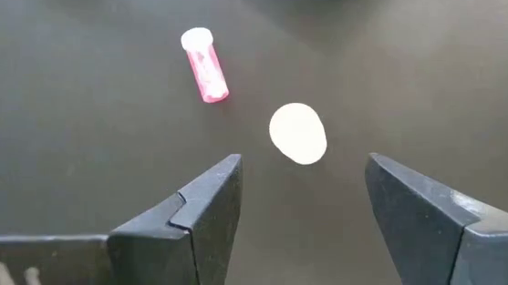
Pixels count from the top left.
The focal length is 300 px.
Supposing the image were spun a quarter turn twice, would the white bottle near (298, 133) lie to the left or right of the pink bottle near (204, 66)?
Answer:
left
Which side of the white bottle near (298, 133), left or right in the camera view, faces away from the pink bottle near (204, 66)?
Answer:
right
